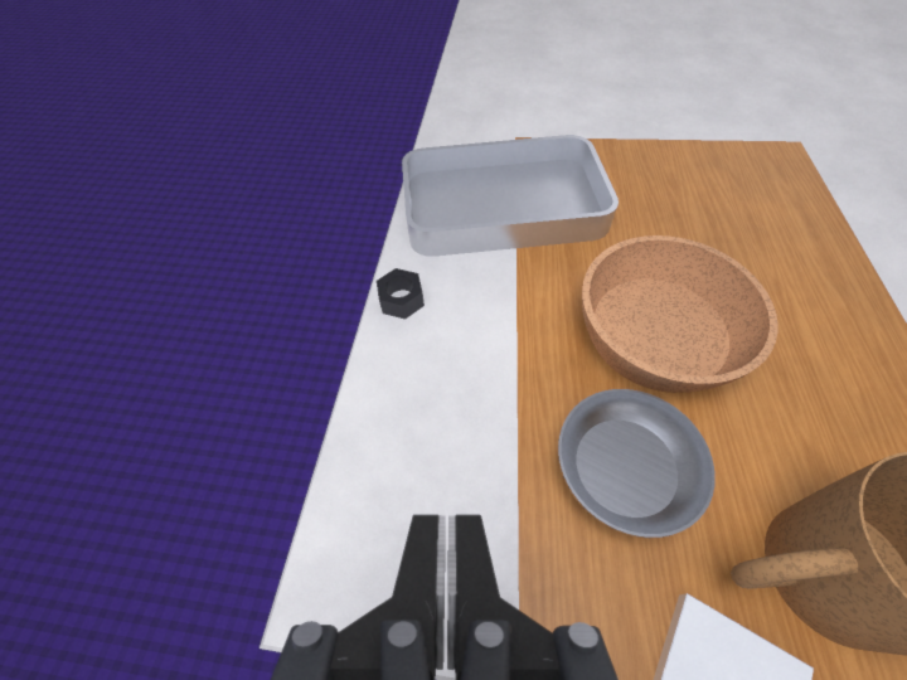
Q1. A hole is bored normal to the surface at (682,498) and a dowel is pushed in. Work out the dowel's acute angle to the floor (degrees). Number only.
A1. 53

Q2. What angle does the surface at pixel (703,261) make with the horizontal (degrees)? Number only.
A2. 76

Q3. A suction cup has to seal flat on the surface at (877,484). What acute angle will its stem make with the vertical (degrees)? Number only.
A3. 88

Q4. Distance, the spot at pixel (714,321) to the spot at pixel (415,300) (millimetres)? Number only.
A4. 215

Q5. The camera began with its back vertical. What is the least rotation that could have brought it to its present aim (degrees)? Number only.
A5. 57

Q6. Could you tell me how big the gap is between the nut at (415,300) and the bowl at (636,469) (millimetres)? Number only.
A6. 134

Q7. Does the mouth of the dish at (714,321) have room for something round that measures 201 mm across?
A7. no

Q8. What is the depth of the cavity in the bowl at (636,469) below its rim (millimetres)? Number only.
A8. 17

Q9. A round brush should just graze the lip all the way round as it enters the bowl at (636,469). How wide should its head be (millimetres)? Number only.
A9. 81

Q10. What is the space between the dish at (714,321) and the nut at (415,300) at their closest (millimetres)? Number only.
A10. 112

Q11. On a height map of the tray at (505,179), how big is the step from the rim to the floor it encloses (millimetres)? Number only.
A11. 22

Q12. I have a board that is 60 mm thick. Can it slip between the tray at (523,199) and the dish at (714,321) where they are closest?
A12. no

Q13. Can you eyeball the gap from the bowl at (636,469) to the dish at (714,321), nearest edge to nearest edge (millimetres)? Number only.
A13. 8

